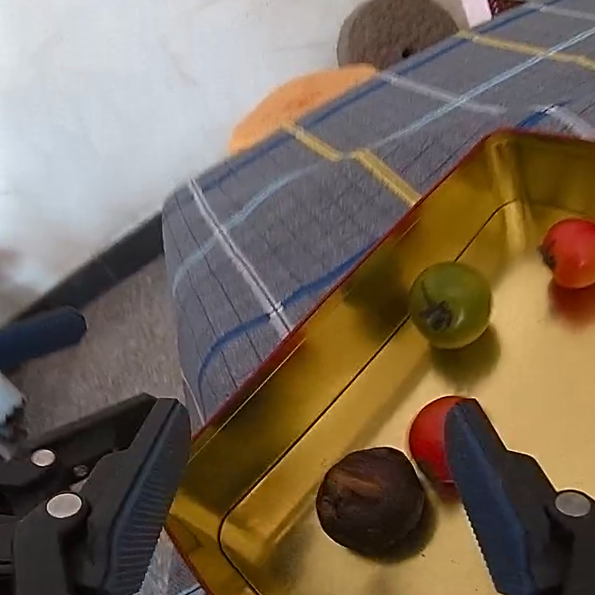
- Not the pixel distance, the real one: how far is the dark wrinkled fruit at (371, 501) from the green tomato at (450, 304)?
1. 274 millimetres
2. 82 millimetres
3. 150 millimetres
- 2
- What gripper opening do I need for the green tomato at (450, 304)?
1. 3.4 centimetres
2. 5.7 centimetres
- 1
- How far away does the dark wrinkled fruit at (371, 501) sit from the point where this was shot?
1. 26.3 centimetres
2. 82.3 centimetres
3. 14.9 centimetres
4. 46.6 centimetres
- 3
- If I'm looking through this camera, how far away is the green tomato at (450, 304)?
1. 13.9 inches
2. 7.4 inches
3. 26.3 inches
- 2
